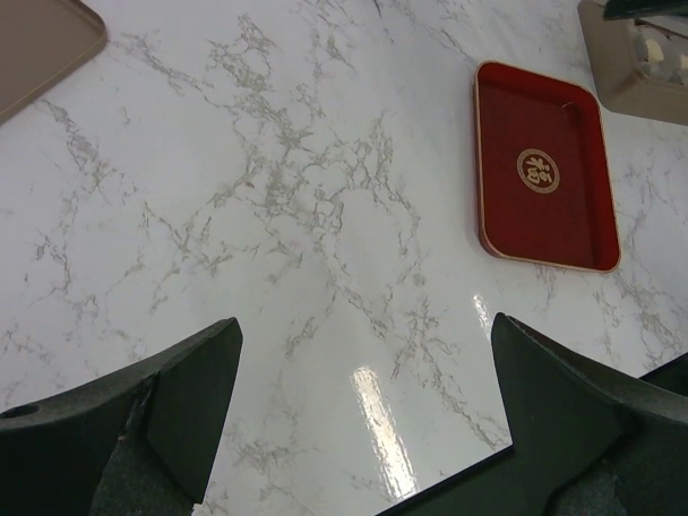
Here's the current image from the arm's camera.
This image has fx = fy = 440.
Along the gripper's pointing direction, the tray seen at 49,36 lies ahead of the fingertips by 319 millimeters.
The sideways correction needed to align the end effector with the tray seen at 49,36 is 274 millimeters left.
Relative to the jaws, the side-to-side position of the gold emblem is 193 millimeters right.
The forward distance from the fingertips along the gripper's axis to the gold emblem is 318 millimeters.
